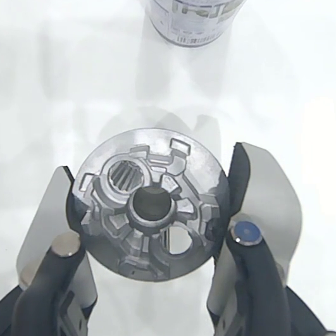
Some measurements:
What's the actual width across the central hub near (148, 215)?
Answer: 1.2 centimeters
how far away is the central hub near (148, 215) from the camera in this shot
A) 16.5 centimeters B) 10.1 centimeters
Answer: B)
